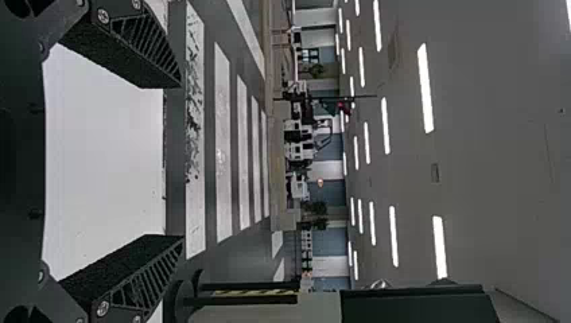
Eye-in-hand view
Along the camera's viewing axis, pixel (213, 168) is 3.10m out.
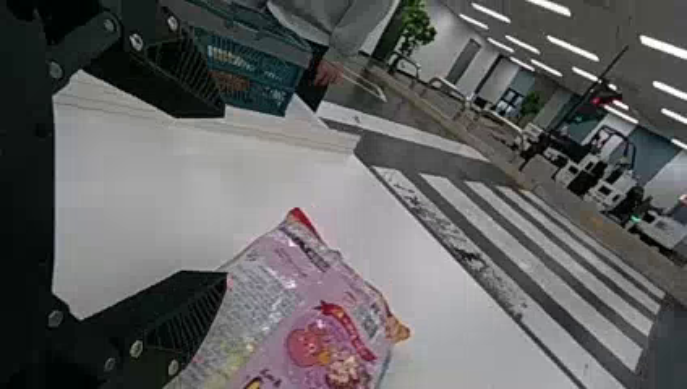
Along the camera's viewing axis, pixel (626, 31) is 5.15m out.
